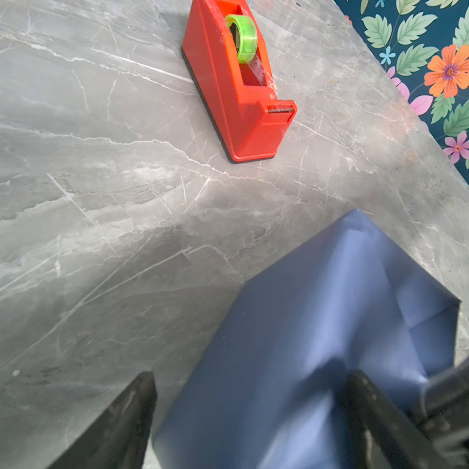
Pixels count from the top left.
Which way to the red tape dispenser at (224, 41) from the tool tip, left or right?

Hmm, left.

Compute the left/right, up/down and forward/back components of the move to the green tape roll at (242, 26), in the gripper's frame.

It's 6 mm left, 143 mm up and 245 mm forward.

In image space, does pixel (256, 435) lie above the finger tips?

No.

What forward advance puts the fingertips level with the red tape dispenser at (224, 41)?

I'd say 236 mm.

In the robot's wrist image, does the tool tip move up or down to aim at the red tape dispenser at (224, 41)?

Looks like up.

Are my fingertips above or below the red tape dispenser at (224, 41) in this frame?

In the frame, the fingertips are below the red tape dispenser at (224, 41).

